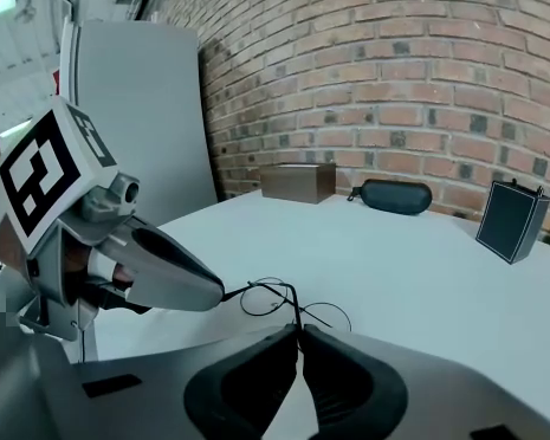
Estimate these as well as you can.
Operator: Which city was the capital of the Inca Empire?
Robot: Cusco
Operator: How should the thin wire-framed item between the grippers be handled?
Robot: Gently, without bending the frame
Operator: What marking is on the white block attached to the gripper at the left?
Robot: A black-and-white square code
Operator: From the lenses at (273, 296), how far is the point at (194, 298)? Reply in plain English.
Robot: Straight-line distance, the lenses at (273, 296) to the point at (194, 298): 0.097 metres.
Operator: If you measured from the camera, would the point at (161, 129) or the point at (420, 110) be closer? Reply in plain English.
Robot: From the camera's viewpoint, the closer of the point at (161, 129) and the point at (420, 110) is the point at (420, 110).
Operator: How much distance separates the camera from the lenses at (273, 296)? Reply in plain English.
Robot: From where the picture was taken, the lenses at (273, 296) is about 0.196 metres away.
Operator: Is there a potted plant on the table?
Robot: No, there isn't
